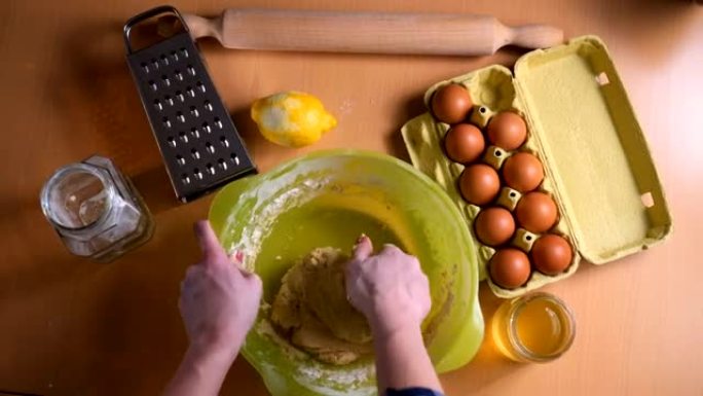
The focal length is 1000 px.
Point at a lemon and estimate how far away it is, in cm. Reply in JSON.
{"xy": [292, 118], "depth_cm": 107.3}
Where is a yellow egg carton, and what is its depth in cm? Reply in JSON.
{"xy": [564, 149], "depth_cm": 114.2}
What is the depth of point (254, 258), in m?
1.124
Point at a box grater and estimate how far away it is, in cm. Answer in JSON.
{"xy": [186, 111], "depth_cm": 107.7}
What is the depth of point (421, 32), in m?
1.121
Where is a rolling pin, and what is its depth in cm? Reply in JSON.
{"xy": [368, 33], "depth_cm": 111.9}
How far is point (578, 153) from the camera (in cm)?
114.3
